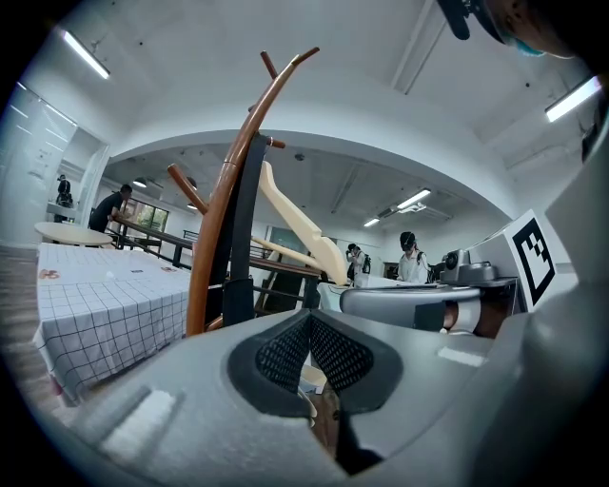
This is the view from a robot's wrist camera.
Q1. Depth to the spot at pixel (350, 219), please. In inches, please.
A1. It's roughly 201 inches from the lens.

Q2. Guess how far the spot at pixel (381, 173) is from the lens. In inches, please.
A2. 109 inches or so.

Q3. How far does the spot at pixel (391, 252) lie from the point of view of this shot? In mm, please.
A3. 4798 millimeters or so.

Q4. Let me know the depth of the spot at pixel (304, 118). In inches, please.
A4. Roughly 44 inches from the viewpoint.

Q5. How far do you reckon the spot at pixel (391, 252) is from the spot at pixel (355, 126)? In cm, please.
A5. That's roughly 483 centimeters.

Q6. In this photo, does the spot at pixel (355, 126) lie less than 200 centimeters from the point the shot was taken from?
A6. Yep.

